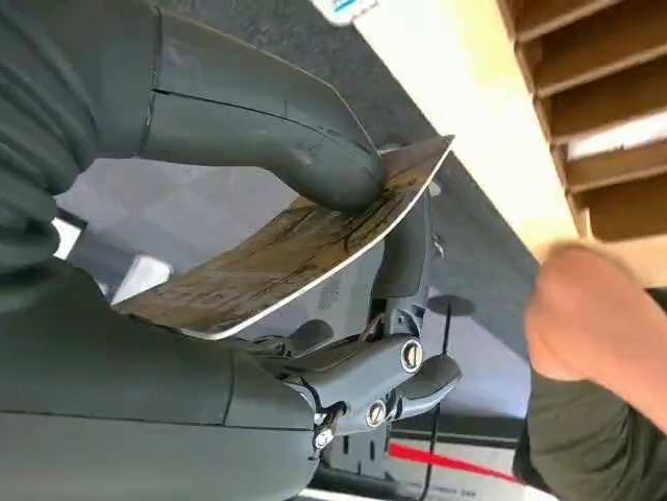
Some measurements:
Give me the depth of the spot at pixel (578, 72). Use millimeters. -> 188 millimeters
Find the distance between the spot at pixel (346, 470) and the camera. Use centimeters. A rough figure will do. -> 108 centimeters
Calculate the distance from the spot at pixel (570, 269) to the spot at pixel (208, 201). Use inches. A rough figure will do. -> 68 inches
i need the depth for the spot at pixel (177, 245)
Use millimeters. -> 2457 millimeters
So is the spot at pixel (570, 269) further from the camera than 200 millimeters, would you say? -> Yes
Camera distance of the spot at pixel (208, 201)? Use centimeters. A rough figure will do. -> 199 centimeters
